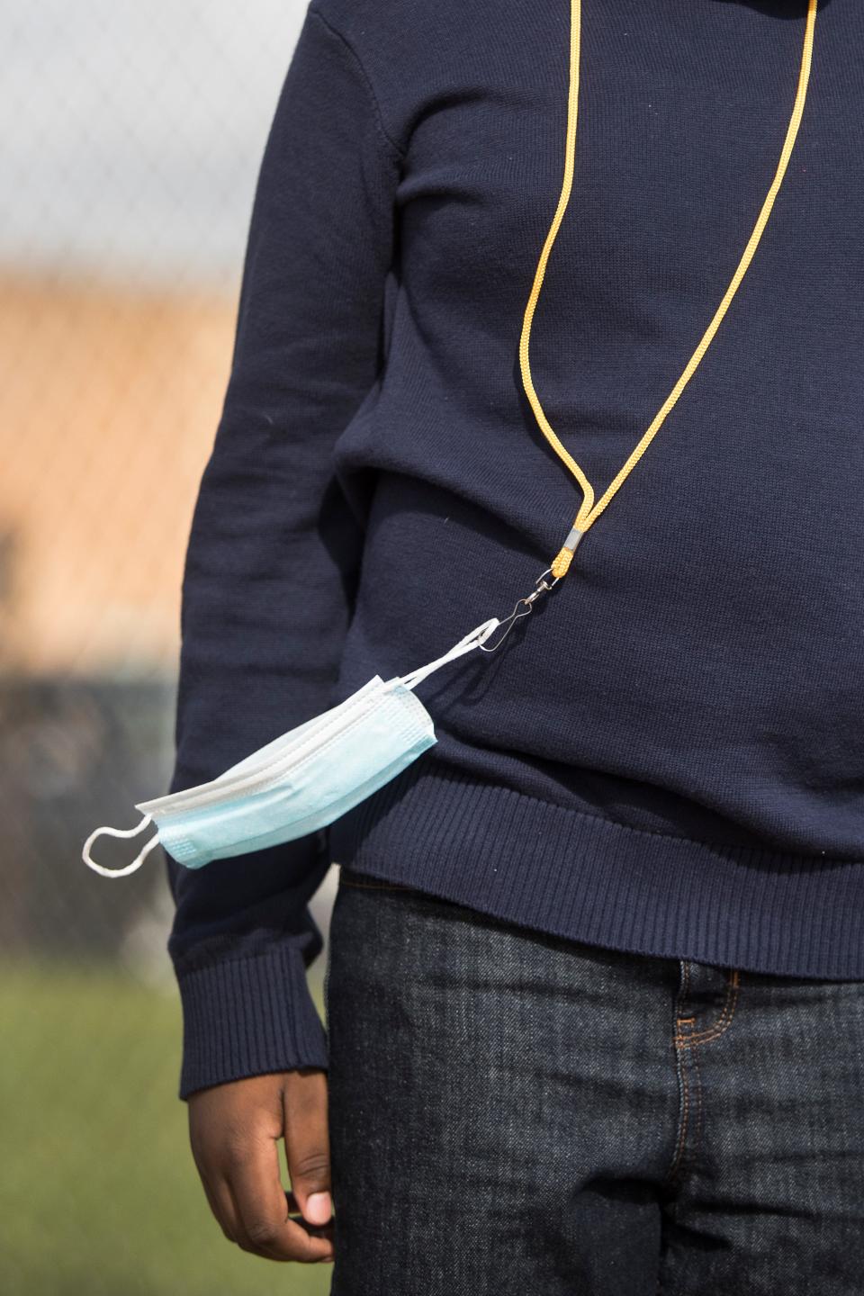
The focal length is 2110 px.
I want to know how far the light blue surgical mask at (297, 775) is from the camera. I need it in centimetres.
Approx. 114.5 cm

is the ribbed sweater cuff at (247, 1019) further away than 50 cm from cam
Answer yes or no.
Yes

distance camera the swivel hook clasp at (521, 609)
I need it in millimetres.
Approx. 1139 mm

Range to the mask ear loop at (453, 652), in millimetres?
Approx. 1141 mm

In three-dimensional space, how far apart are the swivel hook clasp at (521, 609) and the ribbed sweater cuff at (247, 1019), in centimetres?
Approx. 28.4 cm

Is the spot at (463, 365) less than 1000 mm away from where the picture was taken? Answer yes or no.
No

